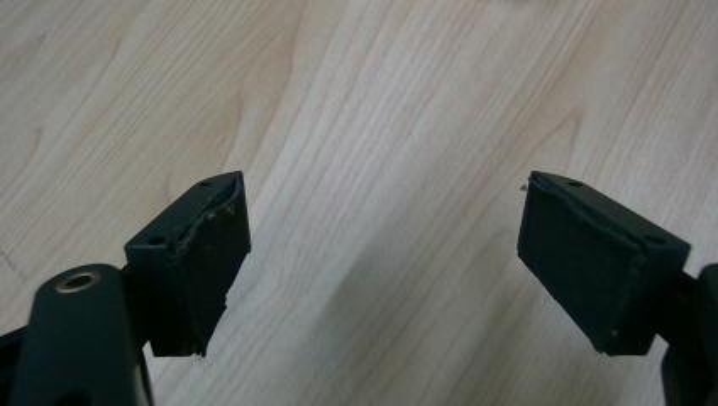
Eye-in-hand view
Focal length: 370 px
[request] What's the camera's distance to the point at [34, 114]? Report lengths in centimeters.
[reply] 19.9 cm.
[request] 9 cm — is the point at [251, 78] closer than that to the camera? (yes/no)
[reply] No.
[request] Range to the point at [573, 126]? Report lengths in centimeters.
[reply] 12.6 cm.
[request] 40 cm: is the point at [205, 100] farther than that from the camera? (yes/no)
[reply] No.
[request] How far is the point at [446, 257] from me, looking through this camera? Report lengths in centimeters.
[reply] 12.0 cm.
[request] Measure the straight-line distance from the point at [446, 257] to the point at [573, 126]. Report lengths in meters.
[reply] 0.064 m.
